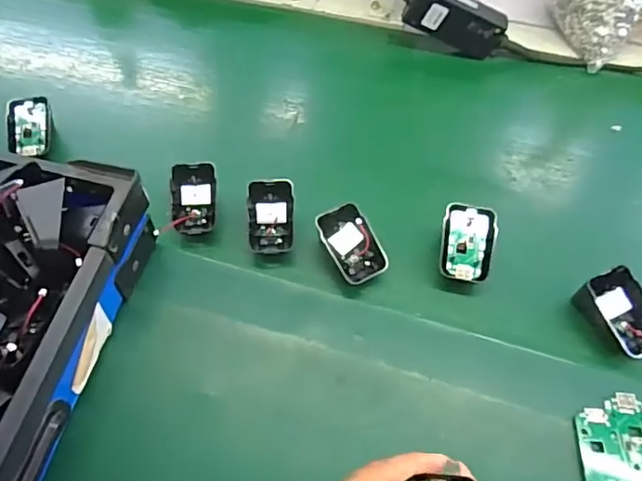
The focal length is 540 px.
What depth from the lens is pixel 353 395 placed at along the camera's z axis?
0.426 meters

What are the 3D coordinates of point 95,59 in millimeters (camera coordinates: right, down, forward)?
(-292, -232, 654)

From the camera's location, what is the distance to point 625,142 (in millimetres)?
770

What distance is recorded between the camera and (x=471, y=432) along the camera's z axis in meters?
0.425

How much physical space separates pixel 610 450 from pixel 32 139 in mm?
586

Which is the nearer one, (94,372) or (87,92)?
(94,372)

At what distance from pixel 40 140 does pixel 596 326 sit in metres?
0.556

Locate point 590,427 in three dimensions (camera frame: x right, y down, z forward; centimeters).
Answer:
(19.8, 13.8, 42.6)

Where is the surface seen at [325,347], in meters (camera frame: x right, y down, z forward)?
(0.001, 0.087, 0.444)

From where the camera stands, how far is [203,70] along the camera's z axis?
0.644 meters

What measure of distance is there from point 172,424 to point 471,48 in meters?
0.545

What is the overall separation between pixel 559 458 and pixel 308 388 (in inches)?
7.49

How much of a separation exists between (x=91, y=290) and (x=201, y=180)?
16.4 cm

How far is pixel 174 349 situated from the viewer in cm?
43.8

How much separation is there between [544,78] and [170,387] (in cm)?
60.2

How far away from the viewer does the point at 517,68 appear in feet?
2.369

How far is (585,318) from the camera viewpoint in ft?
1.571

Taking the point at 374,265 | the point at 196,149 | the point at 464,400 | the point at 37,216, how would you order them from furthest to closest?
the point at 196,149 → the point at 374,265 → the point at 464,400 → the point at 37,216

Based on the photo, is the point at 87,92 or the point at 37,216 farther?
the point at 87,92

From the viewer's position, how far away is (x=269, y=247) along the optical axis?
499 mm

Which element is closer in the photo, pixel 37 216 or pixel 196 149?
pixel 37 216

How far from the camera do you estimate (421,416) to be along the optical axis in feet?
1.387

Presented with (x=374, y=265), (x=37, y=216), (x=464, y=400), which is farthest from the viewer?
(x=374, y=265)
